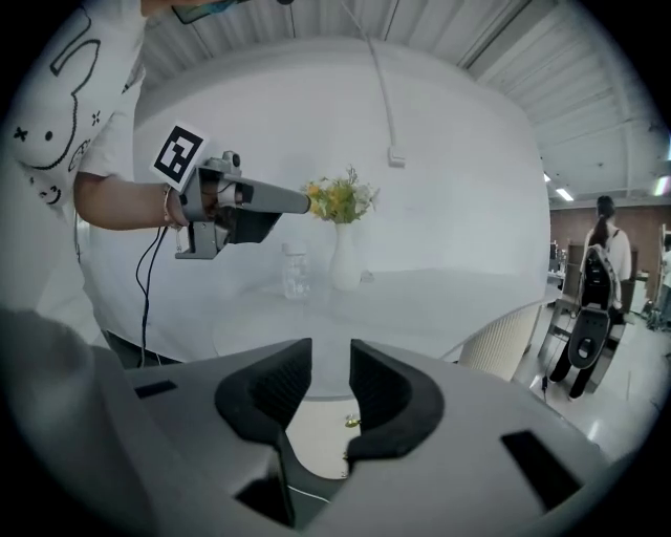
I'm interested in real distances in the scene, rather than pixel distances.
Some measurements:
### Please estimate how far the point at [247, 265] lies from the point at [442, 142]. Tell me briefly.
Close to 1330 mm.

### How far does the camera sit from the point at [275, 193]? Tell me briefly.
It's roughly 159 mm from the lens.

### Find the depth of the point at [226, 183]. Tell me briefly.
Somewhere near 139 mm.

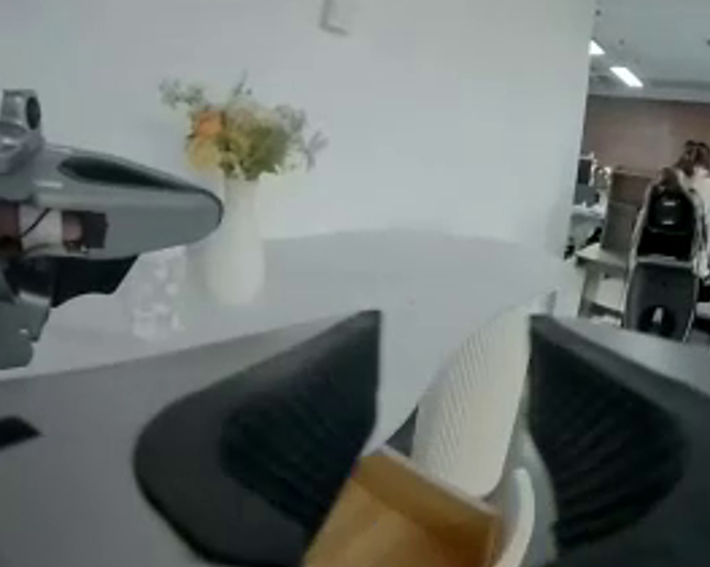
### Please estimate how far the point at [535, 98] lies from the point at [446, 454]. Tell me briefly.
Close to 1588 mm.

### How far does the camera sit from the point at [535, 98]? Tell me briefly.
It's roughly 1709 mm from the lens.

### Find the depth of the point at [363, 133]. Tell me briefly.
Somewhere near 1122 mm.

